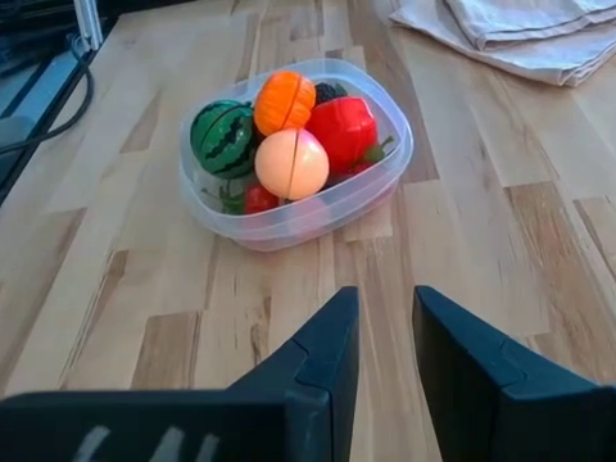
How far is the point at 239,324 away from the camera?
273 mm

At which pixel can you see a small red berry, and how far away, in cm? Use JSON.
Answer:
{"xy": [261, 199], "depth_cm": 30.0}

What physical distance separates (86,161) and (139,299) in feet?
0.640

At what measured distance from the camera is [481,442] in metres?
0.061

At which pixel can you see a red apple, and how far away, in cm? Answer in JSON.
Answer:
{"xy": [342, 128], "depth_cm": 29.2}

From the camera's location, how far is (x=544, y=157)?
1.001ft

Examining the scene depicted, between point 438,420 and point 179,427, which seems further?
point 438,420

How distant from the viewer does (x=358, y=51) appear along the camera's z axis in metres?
0.461

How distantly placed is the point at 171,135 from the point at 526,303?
0.353 meters

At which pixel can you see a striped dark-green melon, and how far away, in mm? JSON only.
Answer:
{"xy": [222, 135], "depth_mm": 308}

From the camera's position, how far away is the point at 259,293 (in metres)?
0.284

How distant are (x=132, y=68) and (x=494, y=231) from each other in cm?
47.9

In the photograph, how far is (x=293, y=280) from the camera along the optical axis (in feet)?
0.933

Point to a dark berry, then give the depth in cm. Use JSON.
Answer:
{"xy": [329, 94], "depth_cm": 31.6}

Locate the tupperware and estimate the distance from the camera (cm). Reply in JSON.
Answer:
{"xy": [293, 230], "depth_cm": 26.7}

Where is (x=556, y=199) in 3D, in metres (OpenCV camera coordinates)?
(0.177, -0.022, 0.278)

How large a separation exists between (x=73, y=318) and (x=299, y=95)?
0.221 metres

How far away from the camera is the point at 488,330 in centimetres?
7.5

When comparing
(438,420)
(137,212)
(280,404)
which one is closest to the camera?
(280,404)

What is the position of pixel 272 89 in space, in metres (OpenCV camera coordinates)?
(-0.024, -0.099, 0.297)

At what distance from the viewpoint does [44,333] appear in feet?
0.993

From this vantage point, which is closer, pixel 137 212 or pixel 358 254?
pixel 358 254
